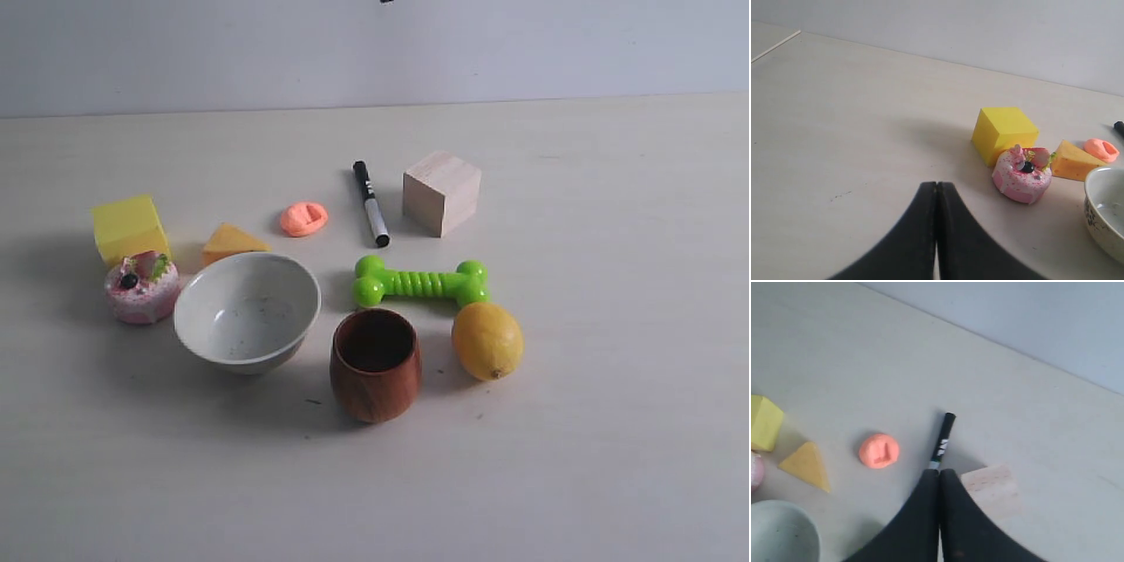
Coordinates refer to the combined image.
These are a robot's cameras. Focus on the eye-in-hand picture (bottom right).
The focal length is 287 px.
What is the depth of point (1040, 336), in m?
0.43
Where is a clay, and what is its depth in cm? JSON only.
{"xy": [879, 451], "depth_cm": 40.0}
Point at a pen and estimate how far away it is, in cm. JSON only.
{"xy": [944, 436], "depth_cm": 41.0}
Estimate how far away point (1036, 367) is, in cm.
48.1
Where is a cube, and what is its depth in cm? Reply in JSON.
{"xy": [991, 486], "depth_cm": 34.7}
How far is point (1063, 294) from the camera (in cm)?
35.7
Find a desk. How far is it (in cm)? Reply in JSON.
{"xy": [838, 352], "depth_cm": 47.1}
